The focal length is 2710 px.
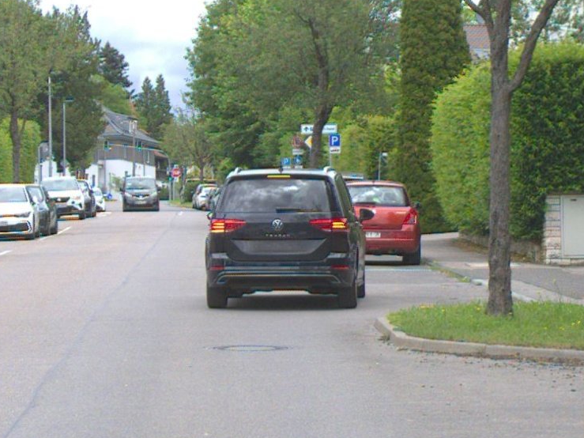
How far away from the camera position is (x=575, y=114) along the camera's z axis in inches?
1837

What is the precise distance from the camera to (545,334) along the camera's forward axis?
78.2 ft

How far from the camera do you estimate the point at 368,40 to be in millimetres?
77842

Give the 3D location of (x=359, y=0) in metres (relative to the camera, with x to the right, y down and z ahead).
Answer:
(1.98, -6.30, 78.65)

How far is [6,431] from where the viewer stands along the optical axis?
16.3 metres

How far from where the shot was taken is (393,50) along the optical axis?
79.3 m

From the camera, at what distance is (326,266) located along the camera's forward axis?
3070 cm

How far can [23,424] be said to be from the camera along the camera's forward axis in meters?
16.7

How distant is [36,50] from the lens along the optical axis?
77.6 metres

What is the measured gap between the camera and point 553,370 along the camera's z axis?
2160 centimetres
